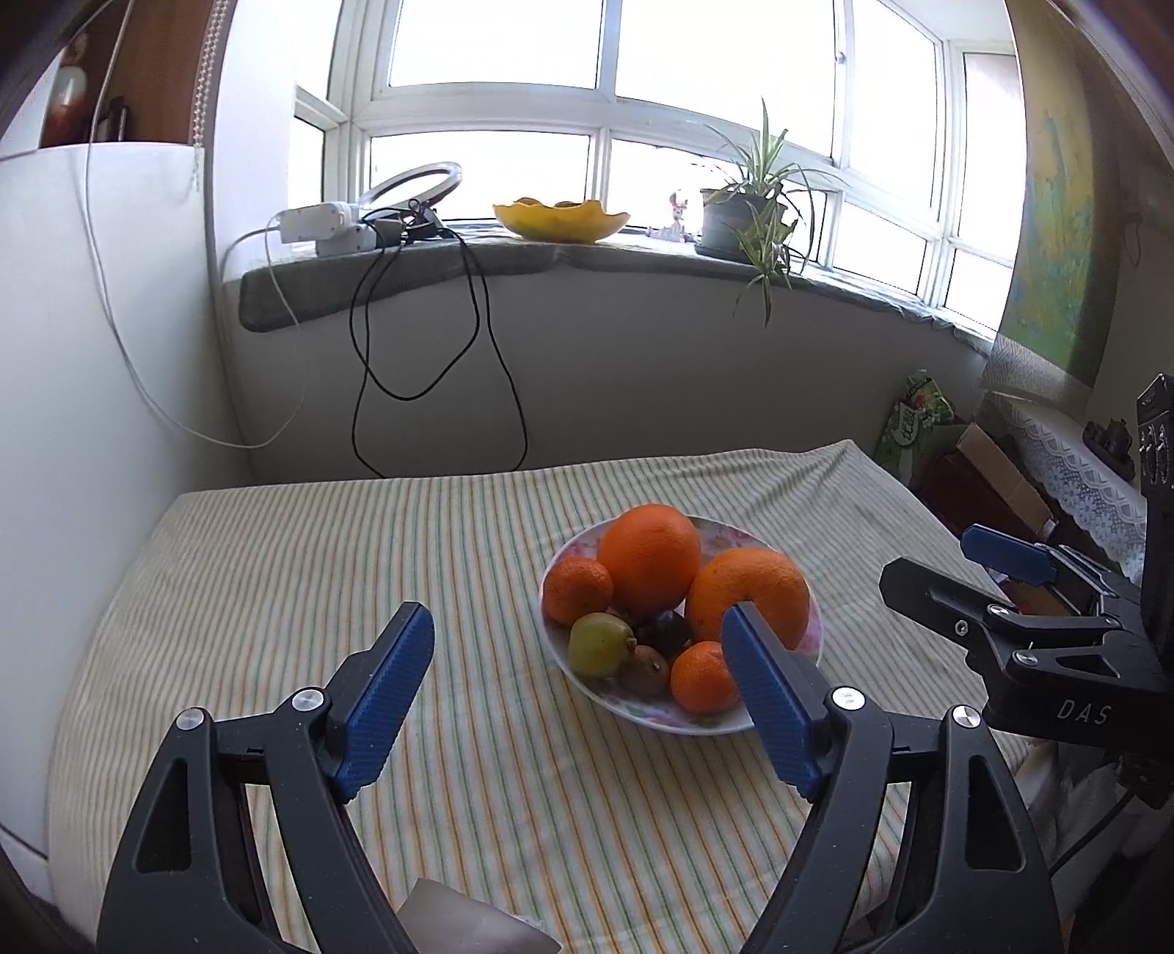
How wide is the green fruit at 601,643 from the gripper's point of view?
0.033 m
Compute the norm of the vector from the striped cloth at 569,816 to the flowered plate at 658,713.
0.069 m
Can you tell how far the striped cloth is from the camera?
0.176 m
